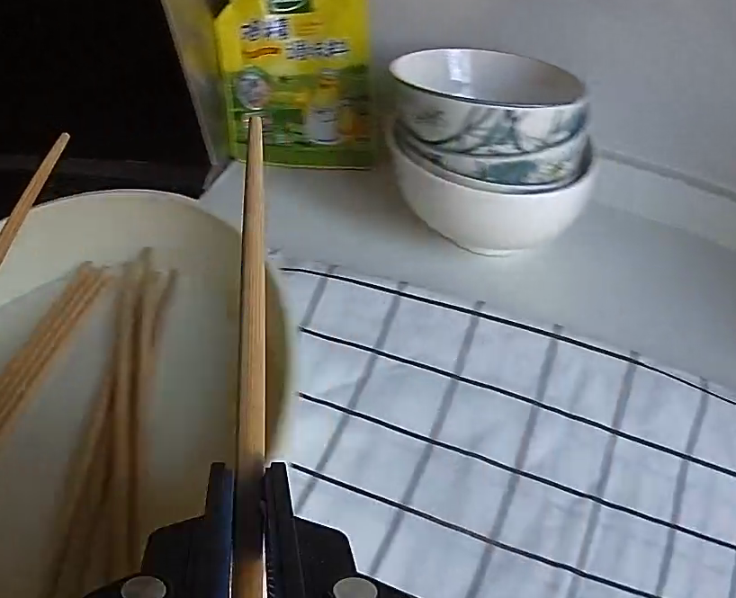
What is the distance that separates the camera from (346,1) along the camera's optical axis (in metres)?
0.373

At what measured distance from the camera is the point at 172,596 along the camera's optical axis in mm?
69

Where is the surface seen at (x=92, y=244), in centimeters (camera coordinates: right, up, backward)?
(-17.8, 3.9, -32.9)

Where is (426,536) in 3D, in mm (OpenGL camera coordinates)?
(31, -110, -244)

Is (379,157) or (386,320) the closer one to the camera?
(386,320)

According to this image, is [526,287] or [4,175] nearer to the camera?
[526,287]

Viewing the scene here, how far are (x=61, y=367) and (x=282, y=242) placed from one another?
178mm

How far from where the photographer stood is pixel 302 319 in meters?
0.330

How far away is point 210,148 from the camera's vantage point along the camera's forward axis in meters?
0.435

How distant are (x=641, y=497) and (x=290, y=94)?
372mm

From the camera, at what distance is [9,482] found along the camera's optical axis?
234 mm

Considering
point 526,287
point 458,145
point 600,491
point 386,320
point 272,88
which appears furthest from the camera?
point 272,88

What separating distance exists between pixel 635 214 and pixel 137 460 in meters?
0.393

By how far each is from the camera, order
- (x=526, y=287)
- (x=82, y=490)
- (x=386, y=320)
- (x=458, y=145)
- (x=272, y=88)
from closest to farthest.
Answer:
1. (x=82, y=490)
2. (x=458, y=145)
3. (x=386, y=320)
4. (x=526, y=287)
5. (x=272, y=88)

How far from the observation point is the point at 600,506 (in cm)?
25.0

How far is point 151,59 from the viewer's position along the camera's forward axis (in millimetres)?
376

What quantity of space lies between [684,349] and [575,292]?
0.276 feet

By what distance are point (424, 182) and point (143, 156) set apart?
0.277 m

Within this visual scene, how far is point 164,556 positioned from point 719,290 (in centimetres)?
40.5

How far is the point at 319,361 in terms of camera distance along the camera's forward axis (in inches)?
12.26

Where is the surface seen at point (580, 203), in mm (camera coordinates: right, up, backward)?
(131, 59, -316)

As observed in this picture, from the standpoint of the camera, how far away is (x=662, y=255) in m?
0.374

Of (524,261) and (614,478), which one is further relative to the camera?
(524,261)
